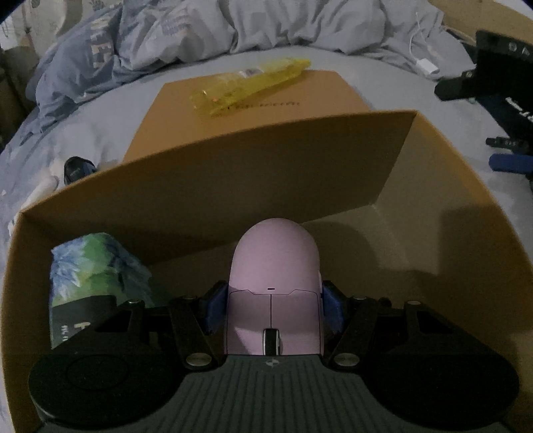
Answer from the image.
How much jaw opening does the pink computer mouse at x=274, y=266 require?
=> I'd say 1.9 inches.
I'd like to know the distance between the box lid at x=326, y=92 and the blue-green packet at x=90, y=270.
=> Best guess: 12.7 inches.
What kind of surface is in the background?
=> It is a pale grey surface with rumpled fabric on it, like a bed.
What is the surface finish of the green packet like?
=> Shiny and crinkled
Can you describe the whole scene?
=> An open brown box fills most of the view, with a shiny green packet inside it on the left and a gripper with black parts and a pale pinkish, rounded middle piece in front. Behind the box, a yellow item rests on a flat brown piece, and rumpled grey fabric lies further back.
